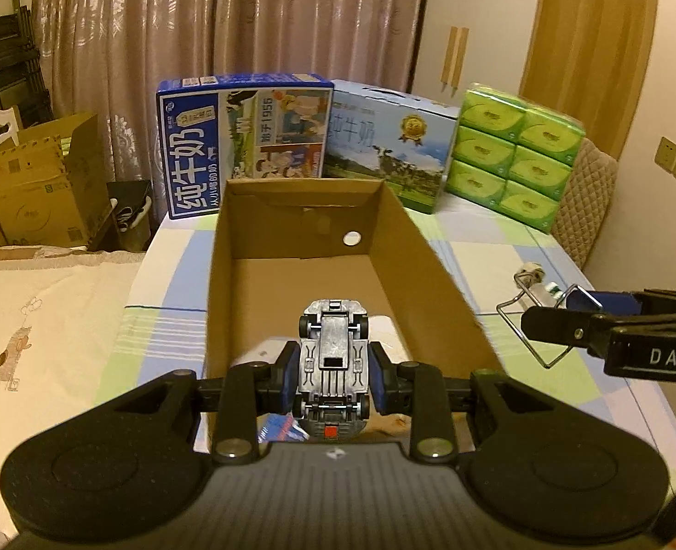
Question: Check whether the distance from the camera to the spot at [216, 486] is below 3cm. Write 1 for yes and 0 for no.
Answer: 0

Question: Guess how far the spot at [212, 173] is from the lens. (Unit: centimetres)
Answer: 52cm from the camera.

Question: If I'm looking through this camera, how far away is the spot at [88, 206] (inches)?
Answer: The depth is 36in.

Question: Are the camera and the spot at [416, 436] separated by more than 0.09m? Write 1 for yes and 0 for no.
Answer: 0

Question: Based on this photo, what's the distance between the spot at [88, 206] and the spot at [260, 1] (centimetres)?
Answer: Somewhere around 104cm.

